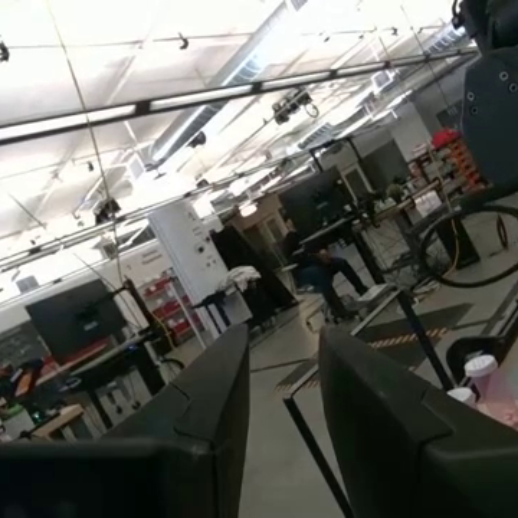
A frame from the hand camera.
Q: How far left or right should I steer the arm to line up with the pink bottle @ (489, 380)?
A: My estimate is 22.4 centimetres right.
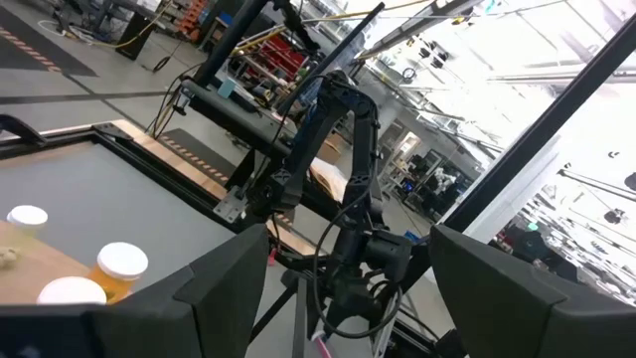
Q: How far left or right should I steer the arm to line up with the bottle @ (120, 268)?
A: My estimate is 20.2 centimetres left.
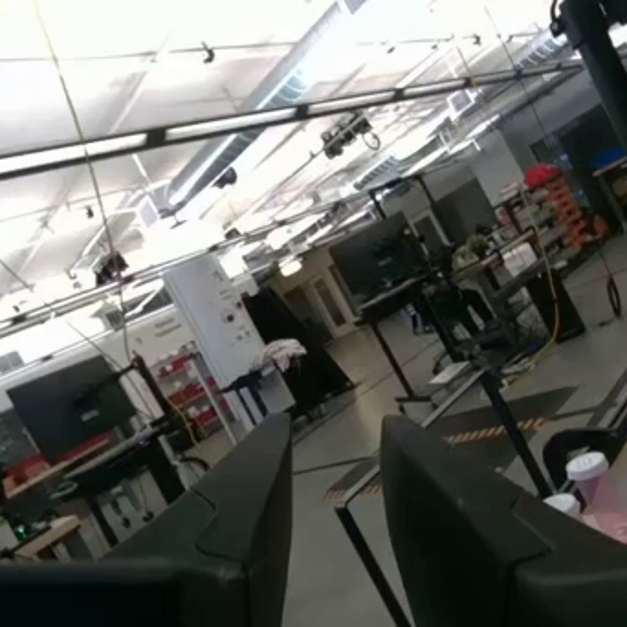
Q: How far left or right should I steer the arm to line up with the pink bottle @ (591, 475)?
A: My estimate is 20.9 centimetres right.
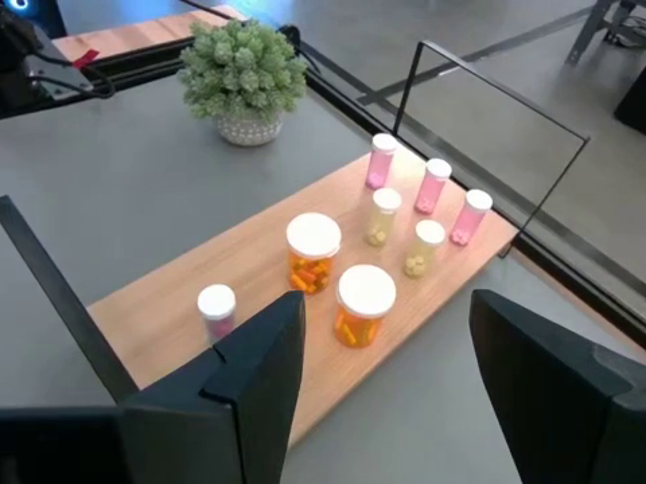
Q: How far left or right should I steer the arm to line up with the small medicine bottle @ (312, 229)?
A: My estimate is 4.8 centimetres left.
